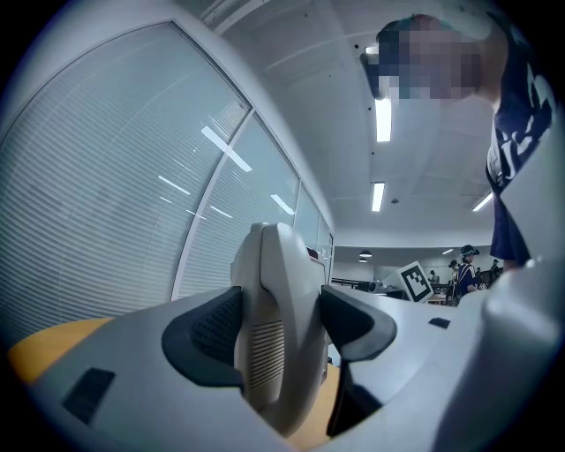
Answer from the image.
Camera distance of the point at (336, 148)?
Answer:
The camera is 233.5 centimetres from the point at (336, 148).
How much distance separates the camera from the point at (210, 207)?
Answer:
71.5 centimetres from the camera.
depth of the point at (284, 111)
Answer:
It's about 141.4 centimetres away.
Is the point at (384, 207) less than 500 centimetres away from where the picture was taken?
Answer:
yep
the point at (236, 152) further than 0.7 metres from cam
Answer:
yep
